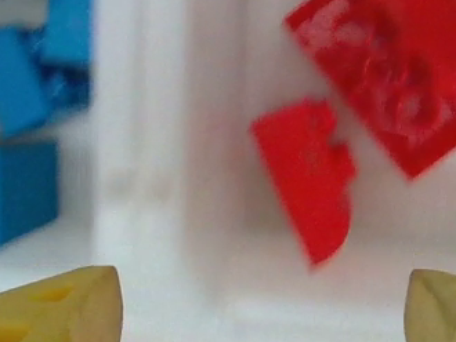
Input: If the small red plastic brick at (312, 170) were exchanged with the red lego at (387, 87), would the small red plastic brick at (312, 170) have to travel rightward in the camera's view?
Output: Yes.
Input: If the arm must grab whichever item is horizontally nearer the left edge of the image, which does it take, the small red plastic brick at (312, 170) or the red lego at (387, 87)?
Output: The small red plastic brick.
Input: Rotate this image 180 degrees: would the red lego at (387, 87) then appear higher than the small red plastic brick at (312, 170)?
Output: No.
